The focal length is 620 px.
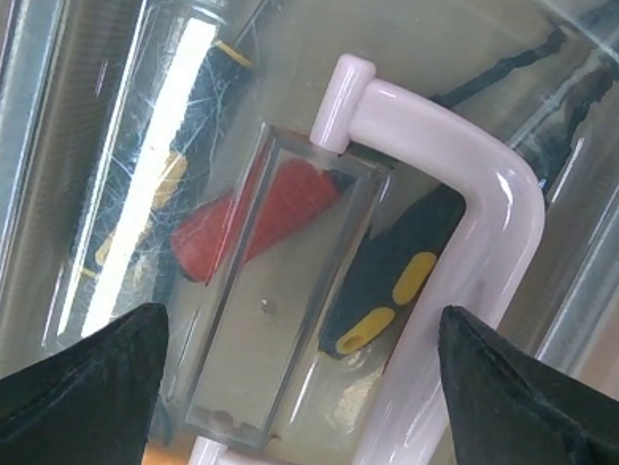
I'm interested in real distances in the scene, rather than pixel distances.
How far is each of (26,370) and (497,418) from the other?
0.077 m

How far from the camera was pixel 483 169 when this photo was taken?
14.0 cm

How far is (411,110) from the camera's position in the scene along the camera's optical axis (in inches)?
5.44

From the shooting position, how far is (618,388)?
213 mm

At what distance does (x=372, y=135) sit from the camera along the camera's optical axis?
0.140m

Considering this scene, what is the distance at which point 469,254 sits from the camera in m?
0.146

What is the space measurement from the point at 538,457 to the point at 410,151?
0.257 ft

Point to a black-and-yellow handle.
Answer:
(380, 286)

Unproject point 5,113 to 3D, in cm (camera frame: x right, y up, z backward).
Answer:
(-7.6, 3.0, -15.7)

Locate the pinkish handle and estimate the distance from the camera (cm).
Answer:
(488,238), 14.4 cm

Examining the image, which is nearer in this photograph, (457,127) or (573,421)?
(573,421)

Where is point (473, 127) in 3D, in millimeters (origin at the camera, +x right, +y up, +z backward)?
(38, 24, -140)

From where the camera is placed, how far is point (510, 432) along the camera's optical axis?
92 millimetres

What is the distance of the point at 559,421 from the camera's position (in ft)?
0.258

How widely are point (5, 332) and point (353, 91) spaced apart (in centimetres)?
12.5

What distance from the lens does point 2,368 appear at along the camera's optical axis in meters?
0.189

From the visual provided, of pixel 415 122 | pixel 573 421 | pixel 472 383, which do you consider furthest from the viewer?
pixel 415 122
